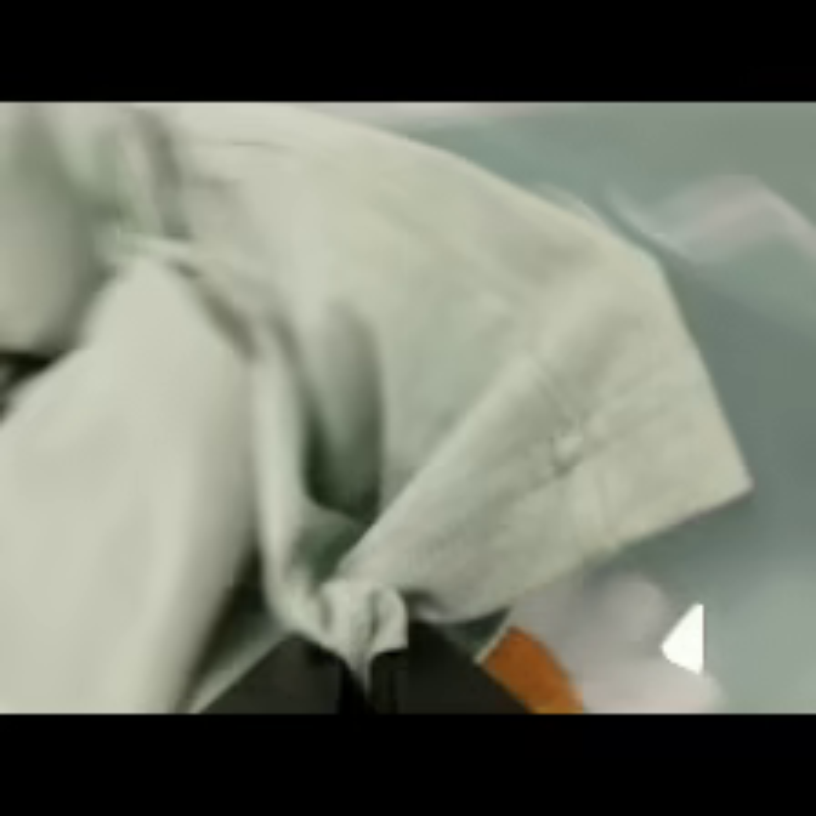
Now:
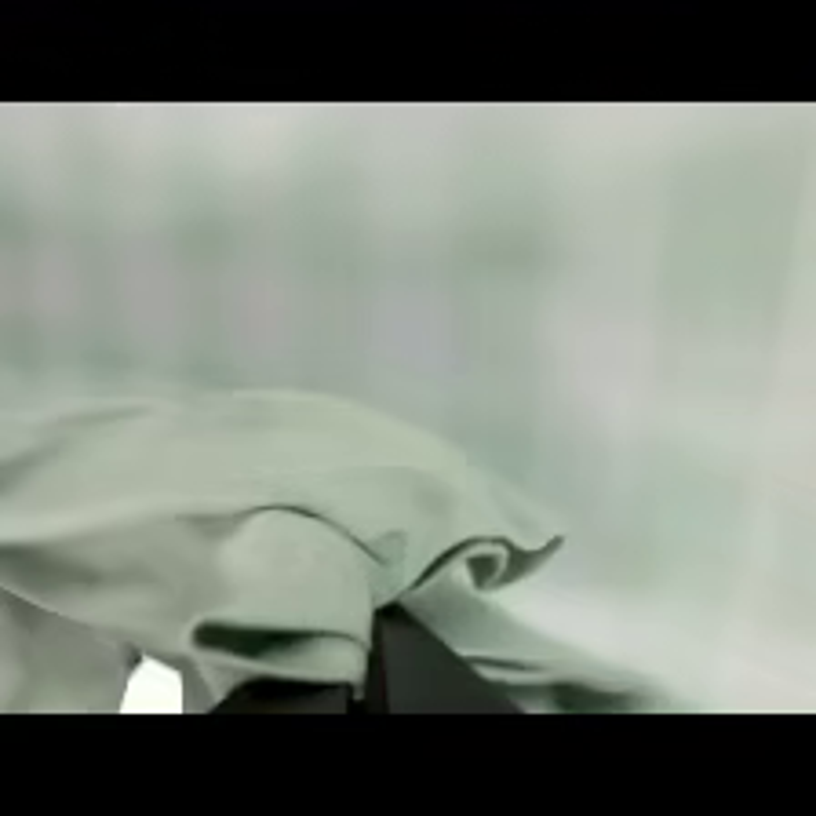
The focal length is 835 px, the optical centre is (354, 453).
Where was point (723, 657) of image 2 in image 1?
out of view
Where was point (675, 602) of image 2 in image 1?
out of view
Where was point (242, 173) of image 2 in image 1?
out of view
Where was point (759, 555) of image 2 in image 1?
out of view
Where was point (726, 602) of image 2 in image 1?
out of view
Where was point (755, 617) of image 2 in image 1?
out of view
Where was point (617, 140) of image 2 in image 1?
out of view
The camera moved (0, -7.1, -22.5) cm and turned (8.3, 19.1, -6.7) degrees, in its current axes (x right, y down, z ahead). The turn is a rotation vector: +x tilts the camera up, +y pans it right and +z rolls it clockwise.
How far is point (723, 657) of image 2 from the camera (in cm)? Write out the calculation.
Same point in image 1: out of view, so can't triangulate
Depth by eye ≈ 29.1 cm
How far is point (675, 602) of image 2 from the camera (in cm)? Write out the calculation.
Same point in image 1: out of view, so can't triangulate
Depth by eye ≈ 30.0 cm
